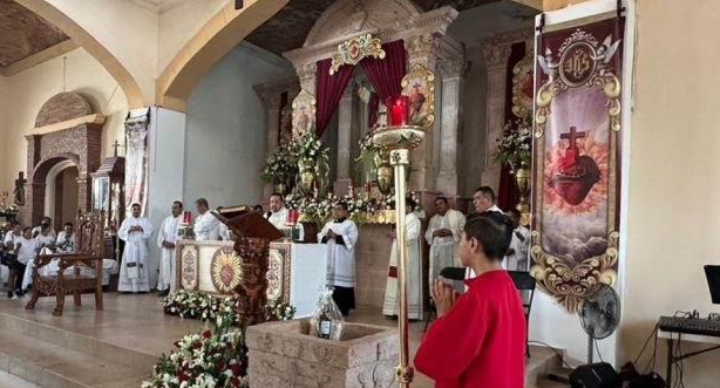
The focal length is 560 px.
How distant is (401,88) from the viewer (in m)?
9.10

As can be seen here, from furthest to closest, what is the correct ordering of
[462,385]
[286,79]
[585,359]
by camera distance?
[286,79], [585,359], [462,385]

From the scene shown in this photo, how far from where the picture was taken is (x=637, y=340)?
5797mm

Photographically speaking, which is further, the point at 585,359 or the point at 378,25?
the point at 378,25

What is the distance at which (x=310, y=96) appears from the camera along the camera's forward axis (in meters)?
10.2

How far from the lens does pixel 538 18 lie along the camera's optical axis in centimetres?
608

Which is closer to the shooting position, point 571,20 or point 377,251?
point 571,20

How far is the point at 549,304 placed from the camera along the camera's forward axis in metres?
5.91

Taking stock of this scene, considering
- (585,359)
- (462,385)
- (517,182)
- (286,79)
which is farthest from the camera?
(286,79)

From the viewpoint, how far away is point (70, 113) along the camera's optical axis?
40.0 feet

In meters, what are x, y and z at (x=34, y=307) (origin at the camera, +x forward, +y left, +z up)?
(7.27, 4.49, -1.58)

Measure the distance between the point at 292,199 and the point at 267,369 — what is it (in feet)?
20.7

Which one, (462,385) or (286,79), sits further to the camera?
(286,79)

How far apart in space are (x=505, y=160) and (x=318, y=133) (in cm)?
316

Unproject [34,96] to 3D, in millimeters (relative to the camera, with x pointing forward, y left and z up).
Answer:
(14055, 8732, 2620)

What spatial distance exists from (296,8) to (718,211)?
7.33 m

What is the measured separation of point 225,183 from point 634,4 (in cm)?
831

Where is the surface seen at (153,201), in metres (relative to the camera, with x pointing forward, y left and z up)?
(9.93, 3.80, -0.13)

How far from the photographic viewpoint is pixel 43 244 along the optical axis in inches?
380

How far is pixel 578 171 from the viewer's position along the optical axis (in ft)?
19.1

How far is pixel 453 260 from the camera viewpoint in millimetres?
8229

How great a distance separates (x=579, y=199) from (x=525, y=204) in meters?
2.41

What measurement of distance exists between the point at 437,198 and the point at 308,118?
294 centimetres
